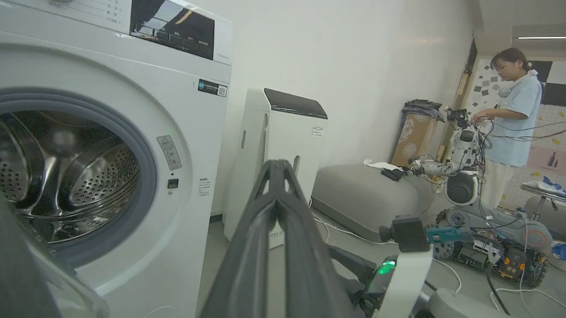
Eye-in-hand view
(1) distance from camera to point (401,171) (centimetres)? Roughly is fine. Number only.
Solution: 144
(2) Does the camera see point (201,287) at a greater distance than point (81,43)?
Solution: Yes
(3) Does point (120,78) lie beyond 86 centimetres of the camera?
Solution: No
